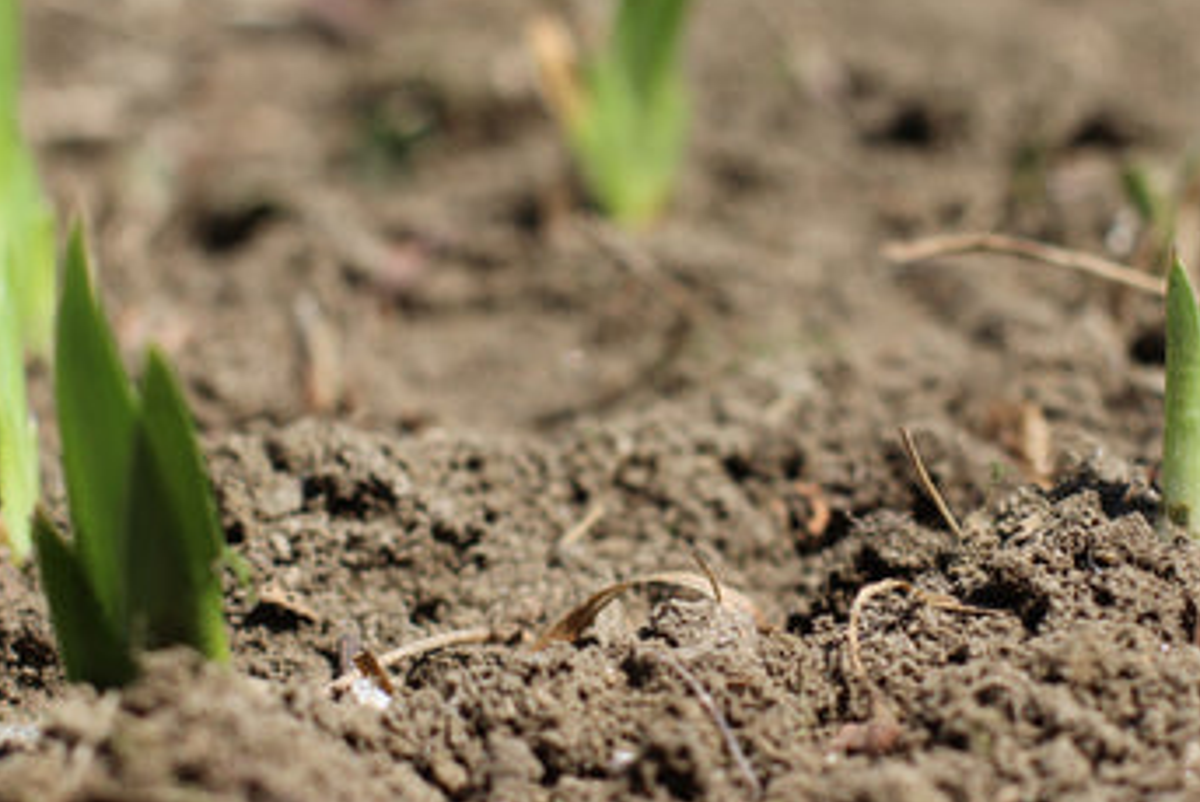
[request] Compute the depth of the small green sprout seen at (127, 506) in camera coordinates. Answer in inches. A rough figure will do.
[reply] About 13 inches.
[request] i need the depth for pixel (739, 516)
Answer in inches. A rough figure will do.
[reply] About 15 inches.
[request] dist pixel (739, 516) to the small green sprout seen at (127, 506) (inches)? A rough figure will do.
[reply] About 4 inches.
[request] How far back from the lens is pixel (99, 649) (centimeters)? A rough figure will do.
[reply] About 34 centimeters.
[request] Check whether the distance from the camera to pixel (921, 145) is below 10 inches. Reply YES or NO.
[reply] NO.
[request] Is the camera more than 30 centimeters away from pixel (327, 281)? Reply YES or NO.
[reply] YES.
